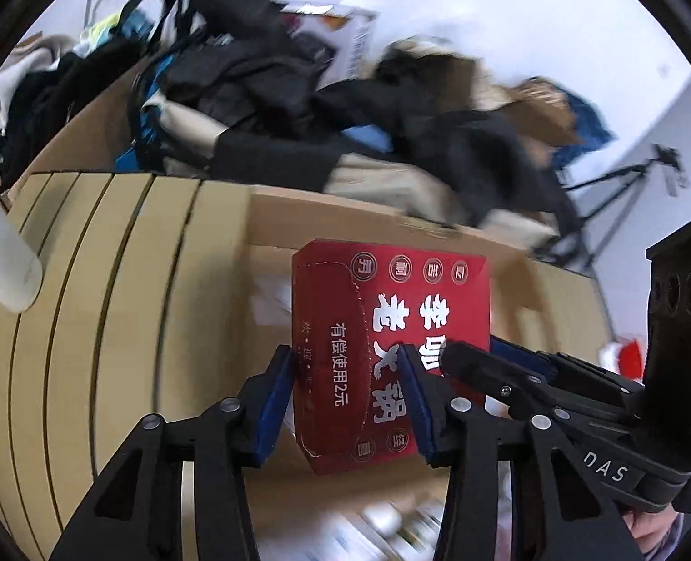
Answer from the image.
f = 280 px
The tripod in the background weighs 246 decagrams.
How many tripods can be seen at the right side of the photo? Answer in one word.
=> One
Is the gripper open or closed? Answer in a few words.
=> Partly open, around an item
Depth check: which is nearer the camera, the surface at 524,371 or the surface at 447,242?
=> The surface at 524,371.
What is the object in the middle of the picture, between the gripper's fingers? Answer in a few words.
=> A red packet with white writing
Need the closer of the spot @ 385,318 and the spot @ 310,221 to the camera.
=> The spot @ 385,318.
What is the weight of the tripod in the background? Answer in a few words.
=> 246 decagrams
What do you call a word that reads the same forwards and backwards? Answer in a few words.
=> A palindrome
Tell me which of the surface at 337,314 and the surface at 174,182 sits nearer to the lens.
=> The surface at 337,314.
